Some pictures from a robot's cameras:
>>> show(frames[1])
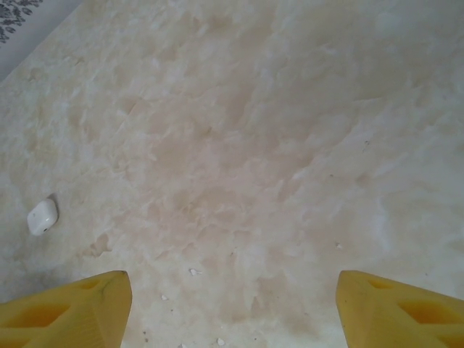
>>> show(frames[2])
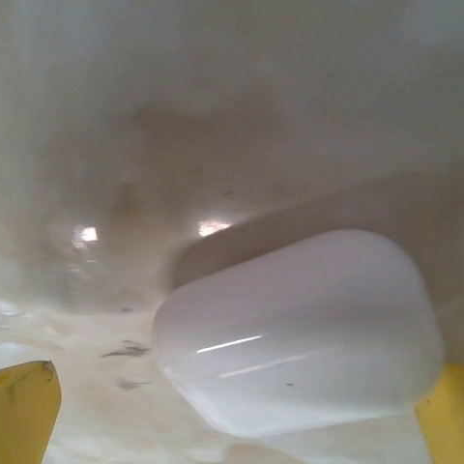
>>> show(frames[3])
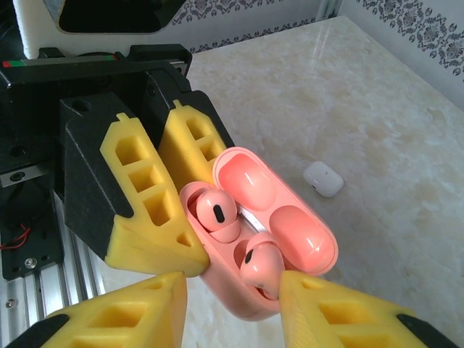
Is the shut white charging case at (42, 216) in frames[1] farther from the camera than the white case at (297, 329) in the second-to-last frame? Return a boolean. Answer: True
